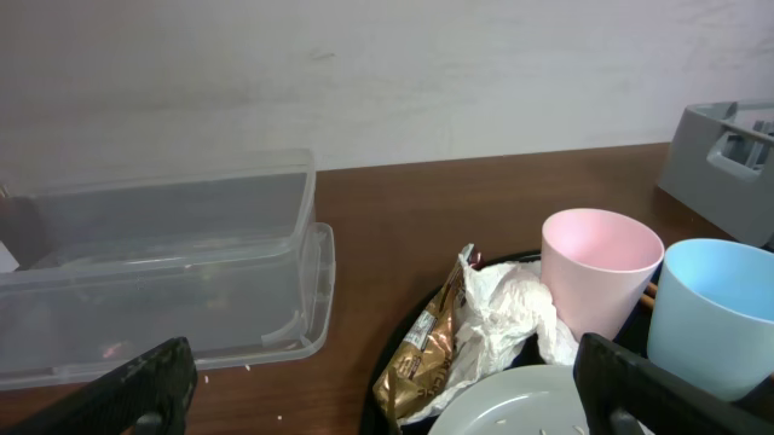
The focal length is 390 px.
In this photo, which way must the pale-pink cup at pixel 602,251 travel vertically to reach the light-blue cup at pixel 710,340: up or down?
down
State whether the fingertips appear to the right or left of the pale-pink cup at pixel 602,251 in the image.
left
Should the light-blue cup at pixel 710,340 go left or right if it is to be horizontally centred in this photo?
left
